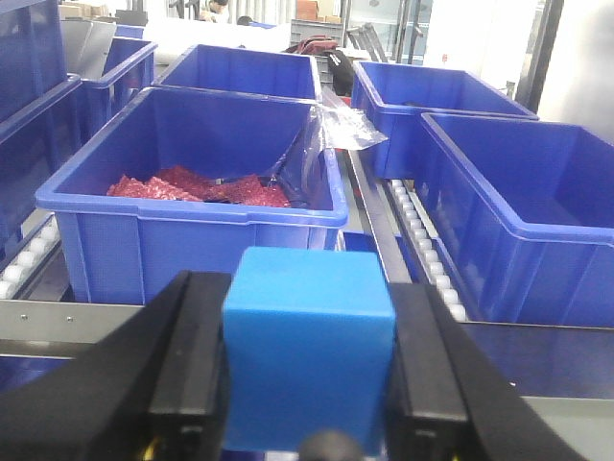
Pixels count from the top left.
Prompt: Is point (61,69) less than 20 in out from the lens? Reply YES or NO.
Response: NO

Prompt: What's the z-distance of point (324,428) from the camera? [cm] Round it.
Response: around 11 cm

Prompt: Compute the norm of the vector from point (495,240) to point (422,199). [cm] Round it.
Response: around 36 cm

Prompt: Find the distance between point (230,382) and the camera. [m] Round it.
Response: around 0.10 m

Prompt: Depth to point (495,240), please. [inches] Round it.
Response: around 24 in

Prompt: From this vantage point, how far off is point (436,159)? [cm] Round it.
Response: around 88 cm

